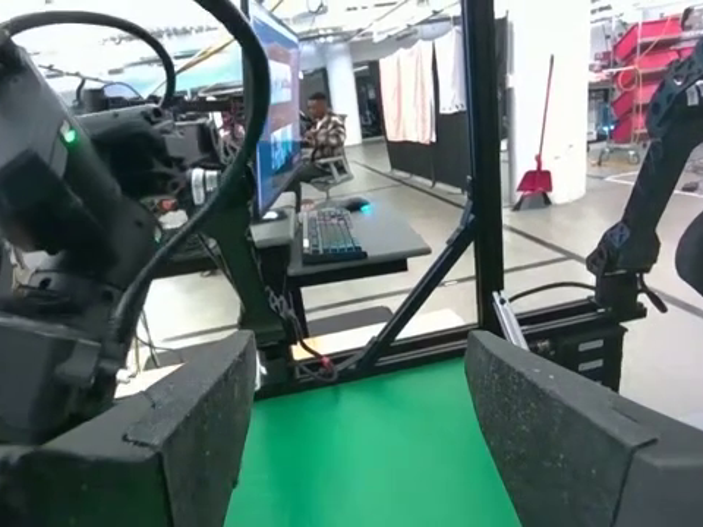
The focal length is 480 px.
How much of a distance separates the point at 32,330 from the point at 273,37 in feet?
3.59

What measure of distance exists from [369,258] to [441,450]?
61.1cm

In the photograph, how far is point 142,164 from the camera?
0.25 meters

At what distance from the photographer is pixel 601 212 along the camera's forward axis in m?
4.26

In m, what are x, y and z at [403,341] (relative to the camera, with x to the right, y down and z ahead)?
(0.089, 0.137, 0.837)

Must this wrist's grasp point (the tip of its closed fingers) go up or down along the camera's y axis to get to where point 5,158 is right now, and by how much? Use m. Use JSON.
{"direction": "up", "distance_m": 0.058}

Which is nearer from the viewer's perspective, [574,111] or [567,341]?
[567,341]

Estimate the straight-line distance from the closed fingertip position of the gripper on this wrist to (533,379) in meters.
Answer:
0.04

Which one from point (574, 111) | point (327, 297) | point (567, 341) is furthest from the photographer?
point (574, 111)

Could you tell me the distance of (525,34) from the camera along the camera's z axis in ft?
14.28

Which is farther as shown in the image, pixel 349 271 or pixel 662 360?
pixel 662 360

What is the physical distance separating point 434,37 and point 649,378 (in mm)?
4201

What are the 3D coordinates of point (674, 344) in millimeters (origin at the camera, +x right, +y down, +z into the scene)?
(1527, 387, 2339)

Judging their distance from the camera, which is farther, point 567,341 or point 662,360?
point 662,360

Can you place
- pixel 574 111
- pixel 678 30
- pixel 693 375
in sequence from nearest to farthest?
pixel 693 375, pixel 574 111, pixel 678 30

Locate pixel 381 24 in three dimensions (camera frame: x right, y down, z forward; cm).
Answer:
(30.0, -246.6, 492.5)

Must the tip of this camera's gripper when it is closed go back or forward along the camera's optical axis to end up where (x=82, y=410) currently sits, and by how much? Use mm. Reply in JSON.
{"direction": "forward", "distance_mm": 59}

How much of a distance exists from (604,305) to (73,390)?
0.89 meters

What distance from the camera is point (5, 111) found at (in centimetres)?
16.9

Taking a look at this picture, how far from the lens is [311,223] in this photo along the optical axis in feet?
4.63

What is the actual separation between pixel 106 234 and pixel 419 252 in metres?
1.01

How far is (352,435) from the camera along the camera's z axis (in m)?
0.65

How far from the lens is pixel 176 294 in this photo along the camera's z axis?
11.639ft

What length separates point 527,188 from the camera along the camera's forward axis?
15.477 feet

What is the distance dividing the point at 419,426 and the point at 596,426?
61.9 centimetres

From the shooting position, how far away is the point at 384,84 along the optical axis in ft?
17.54

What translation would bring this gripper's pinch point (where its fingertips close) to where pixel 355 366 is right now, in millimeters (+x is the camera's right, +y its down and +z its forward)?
(2, 148, 663)
